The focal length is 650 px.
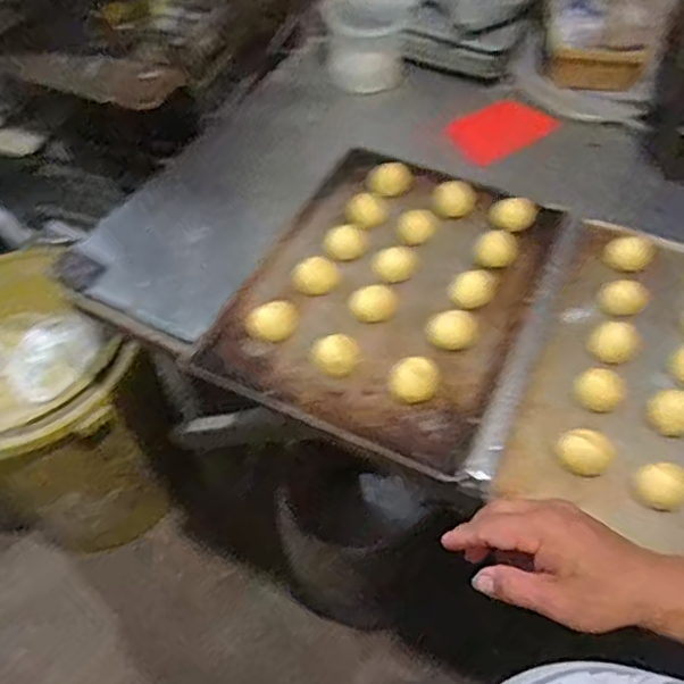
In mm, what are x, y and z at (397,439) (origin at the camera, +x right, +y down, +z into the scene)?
(57, 101, 676)

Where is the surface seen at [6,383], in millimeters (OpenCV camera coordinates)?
(-563, 70, 1094)

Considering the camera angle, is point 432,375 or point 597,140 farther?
point 597,140

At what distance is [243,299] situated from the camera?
2.581 ft

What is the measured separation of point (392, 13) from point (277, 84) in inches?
8.52

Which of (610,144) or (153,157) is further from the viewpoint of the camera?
(153,157)

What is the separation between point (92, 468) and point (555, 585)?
993 millimetres

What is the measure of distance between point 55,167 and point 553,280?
1.076 m

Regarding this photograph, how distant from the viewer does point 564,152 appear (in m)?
1.078

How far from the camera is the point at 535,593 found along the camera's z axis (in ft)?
1.464

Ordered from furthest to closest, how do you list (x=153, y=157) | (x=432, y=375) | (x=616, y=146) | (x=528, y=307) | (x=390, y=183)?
1. (x=153, y=157)
2. (x=616, y=146)
3. (x=390, y=183)
4. (x=528, y=307)
5. (x=432, y=375)

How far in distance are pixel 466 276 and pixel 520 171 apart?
1.565 ft

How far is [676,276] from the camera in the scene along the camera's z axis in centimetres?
79.5

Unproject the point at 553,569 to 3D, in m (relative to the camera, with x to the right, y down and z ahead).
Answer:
(0.144, 0.155, 0.443)

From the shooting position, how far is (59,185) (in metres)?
1.415

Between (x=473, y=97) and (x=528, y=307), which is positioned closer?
(x=528, y=307)

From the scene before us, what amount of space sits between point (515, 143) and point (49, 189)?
97.3cm

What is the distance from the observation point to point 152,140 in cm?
131.5

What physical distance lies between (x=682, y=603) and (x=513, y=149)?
876 mm

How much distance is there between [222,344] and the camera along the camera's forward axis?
28.72 inches

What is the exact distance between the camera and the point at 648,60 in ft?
3.430

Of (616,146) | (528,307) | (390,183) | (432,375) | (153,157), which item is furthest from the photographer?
(153,157)

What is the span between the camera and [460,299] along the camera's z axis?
0.775 m
